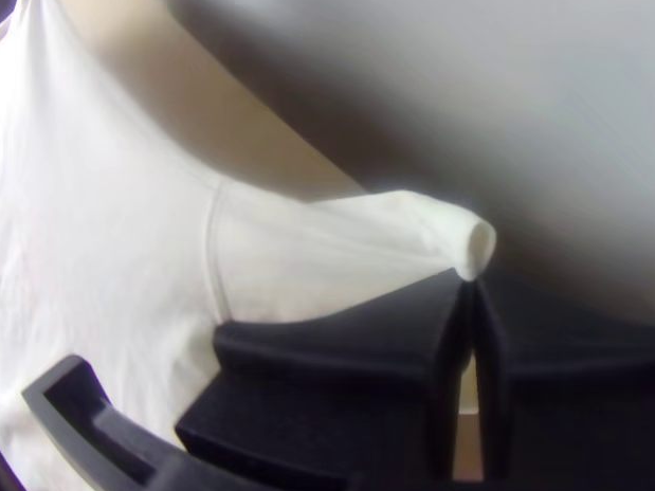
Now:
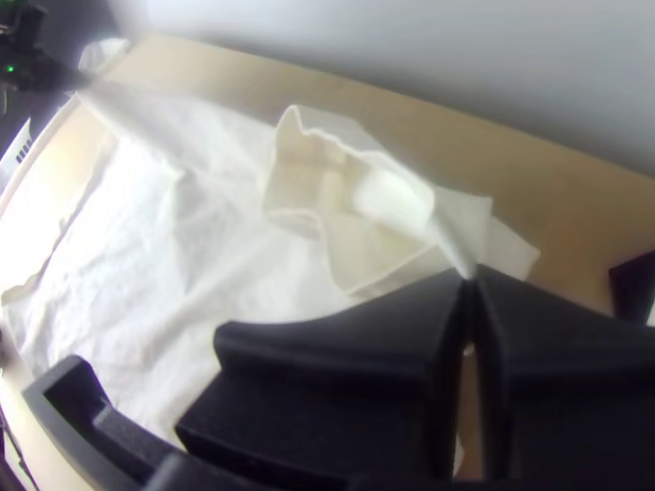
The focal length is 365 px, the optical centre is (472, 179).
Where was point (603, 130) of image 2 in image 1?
[614, 272]
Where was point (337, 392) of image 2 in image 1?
on the gripper
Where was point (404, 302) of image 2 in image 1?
on the gripper
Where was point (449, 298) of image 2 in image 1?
on the gripper
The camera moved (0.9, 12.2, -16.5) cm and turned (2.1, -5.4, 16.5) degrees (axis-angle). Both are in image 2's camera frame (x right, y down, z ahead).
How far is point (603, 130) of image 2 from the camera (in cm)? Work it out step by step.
Match in image 1: (614, 272)
Lens distortion: too large to triangulate
Depth by eye ≈ 47.1 cm
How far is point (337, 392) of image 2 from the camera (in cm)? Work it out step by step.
Match in image 1: it moves with the camera, so can't triangulate
Depth by eye ≈ 3.7 cm
